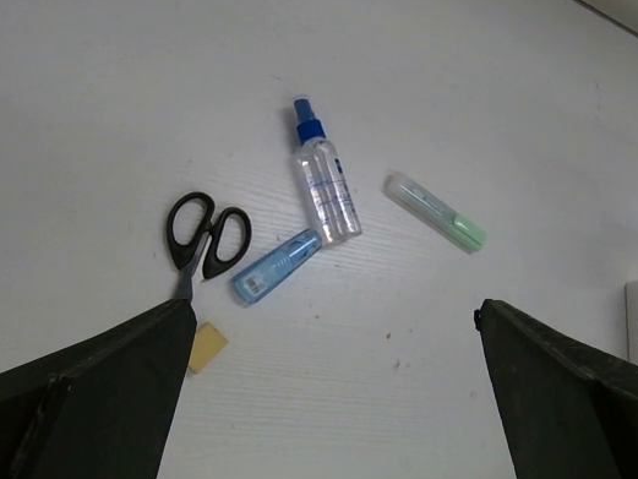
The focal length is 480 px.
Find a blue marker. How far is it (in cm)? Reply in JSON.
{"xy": [273, 267], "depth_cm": 38.0}
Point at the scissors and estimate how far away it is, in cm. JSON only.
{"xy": [186, 255], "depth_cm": 35.9}
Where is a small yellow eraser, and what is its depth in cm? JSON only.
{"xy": [208, 341], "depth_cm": 35.0}
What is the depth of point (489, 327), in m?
0.143
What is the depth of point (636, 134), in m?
0.662
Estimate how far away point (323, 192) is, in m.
0.403
